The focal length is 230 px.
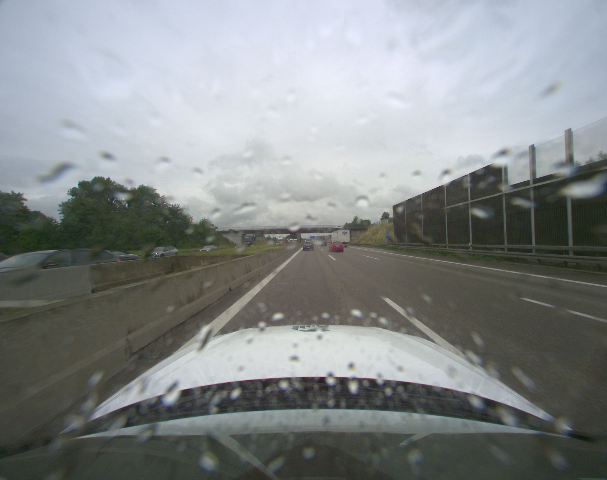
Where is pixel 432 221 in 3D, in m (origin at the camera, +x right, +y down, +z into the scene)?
(14.36, -1.95, 26.16)

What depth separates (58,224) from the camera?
6602 cm

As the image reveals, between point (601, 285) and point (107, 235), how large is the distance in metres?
90.6

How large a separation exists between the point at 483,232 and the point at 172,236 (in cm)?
7740

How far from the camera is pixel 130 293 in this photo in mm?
3115

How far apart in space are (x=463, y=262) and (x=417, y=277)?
810 centimetres

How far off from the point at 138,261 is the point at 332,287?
7334 millimetres

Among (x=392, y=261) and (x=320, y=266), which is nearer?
(x=320, y=266)

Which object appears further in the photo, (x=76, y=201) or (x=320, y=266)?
(x=76, y=201)

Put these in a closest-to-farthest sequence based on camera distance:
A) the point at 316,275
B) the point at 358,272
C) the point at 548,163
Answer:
the point at 316,275
the point at 358,272
the point at 548,163

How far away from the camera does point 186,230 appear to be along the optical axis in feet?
241

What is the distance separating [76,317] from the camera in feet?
7.81

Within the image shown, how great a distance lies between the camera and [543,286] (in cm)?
726

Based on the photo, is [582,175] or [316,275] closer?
[316,275]

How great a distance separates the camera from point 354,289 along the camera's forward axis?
713 centimetres

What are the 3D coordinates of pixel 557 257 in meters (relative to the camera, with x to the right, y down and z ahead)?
(12.93, 0.94, 11.77)

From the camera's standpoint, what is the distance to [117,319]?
2.84 m

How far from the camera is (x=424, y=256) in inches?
843

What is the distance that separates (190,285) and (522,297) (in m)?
8.07

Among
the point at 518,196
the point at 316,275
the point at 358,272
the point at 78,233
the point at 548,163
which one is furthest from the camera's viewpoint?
the point at 78,233

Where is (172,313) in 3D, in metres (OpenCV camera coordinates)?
(-2.30, 1.25, 3.86)

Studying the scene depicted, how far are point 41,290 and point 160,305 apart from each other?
4.33 meters

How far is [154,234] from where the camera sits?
218ft
